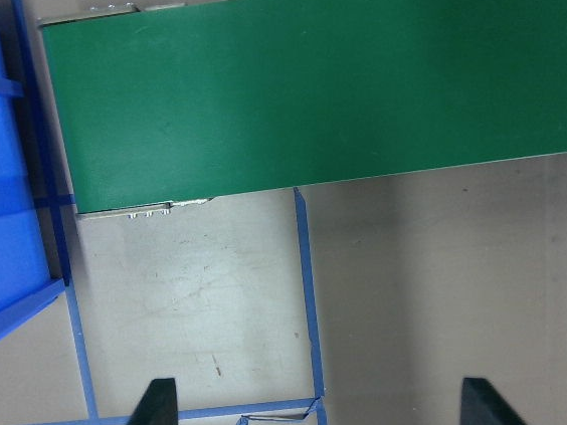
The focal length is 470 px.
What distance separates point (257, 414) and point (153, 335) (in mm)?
137

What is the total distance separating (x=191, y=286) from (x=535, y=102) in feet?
1.141

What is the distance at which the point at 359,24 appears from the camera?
0.365 m

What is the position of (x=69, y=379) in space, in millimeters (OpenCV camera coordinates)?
(-221, 173, 481)

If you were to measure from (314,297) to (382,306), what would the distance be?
0.069 meters

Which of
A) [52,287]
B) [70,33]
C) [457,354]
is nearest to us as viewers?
[70,33]

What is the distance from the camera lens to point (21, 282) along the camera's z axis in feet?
1.346

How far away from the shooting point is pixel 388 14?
14.32 inches

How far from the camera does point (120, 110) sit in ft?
1.230

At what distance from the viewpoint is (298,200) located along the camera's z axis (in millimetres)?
452

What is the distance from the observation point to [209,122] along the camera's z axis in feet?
1.233

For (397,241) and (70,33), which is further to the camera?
(397,241)

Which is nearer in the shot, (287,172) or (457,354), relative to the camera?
(287,172)

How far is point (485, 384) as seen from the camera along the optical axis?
0.137 m

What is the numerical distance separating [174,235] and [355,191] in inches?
7.16

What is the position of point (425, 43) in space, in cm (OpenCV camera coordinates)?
(11.2, -13.3, 36.8)

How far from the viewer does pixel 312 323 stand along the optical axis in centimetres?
46.9

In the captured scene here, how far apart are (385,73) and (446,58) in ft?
0.163

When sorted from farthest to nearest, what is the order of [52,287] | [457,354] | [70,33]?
1. [457,354]
2. [52,287]
3. [70,33]

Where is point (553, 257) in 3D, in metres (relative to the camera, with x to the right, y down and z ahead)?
(0.267, 0.045, 0.458)

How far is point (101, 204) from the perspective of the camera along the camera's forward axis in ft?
1.260

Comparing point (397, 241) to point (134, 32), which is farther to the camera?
point (397, 241)

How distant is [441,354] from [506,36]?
0.303m
